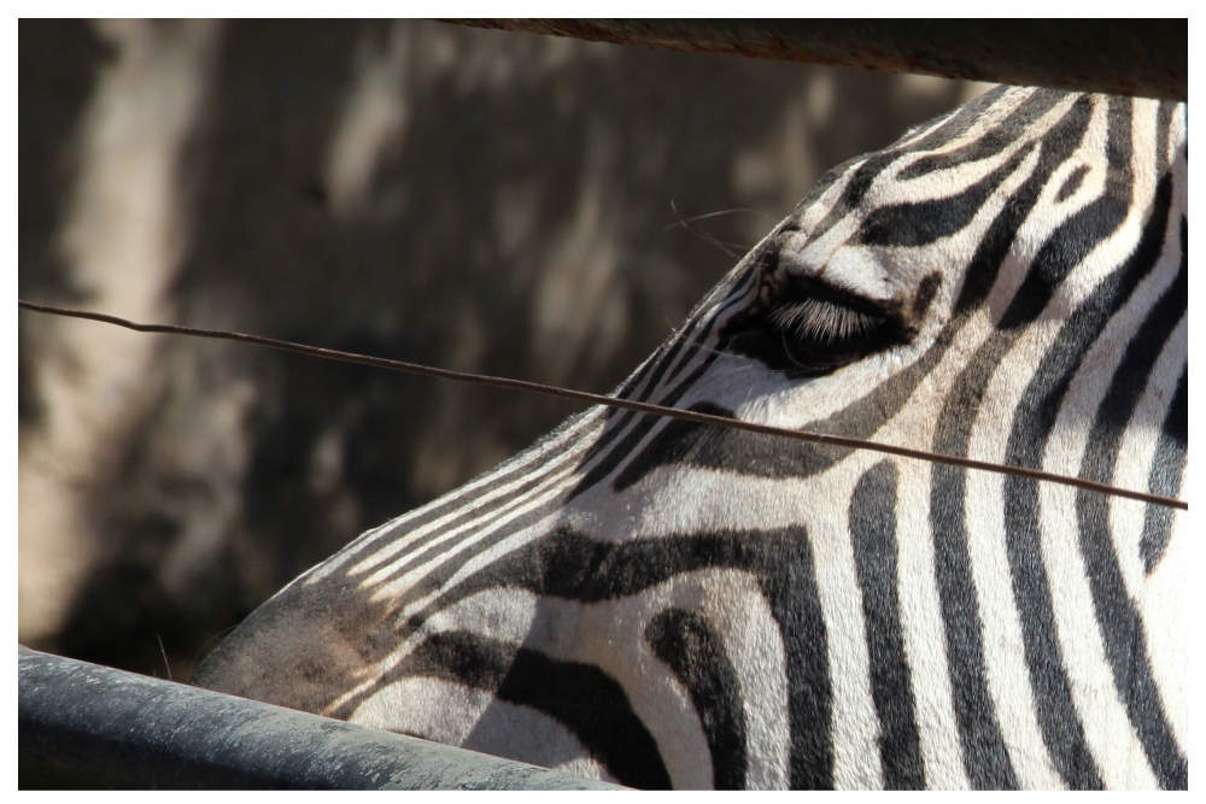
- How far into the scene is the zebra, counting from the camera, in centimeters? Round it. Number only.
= 74
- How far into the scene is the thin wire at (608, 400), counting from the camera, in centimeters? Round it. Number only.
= 62
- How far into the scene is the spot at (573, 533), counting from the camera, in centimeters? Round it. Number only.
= 81
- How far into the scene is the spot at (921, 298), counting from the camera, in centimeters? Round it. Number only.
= 77
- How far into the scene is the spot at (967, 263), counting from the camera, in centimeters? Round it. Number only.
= 77
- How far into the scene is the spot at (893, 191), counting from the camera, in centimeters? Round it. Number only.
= 79
